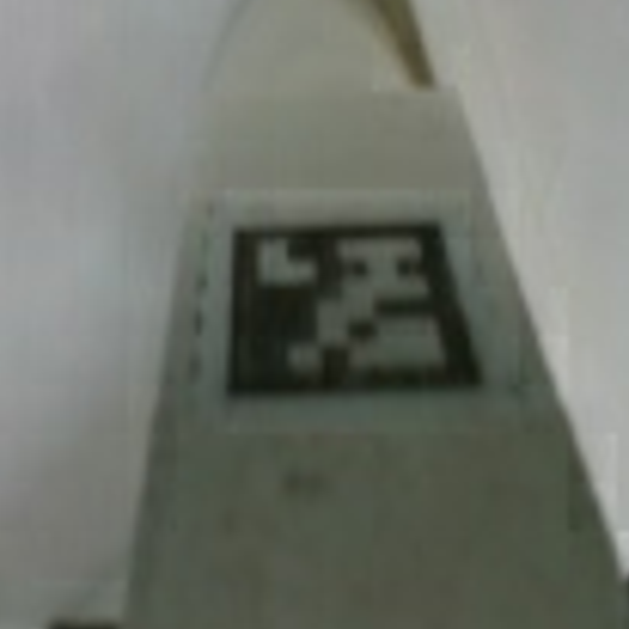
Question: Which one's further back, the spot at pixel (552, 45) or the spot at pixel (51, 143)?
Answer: the spot at pixel (51, 143)

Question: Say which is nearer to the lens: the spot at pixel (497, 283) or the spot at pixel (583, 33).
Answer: the spot at pixel (497, 283)

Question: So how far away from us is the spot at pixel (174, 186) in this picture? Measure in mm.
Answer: approximately 150 millimeters

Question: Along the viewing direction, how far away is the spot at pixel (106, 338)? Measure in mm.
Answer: approximately 155 millimeters

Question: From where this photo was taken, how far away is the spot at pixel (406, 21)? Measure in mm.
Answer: approximately 140 millimeters

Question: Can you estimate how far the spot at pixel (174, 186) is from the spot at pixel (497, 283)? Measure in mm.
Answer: approximately 78 millimeters

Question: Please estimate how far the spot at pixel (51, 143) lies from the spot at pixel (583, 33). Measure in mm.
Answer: approximately 78 millimeters

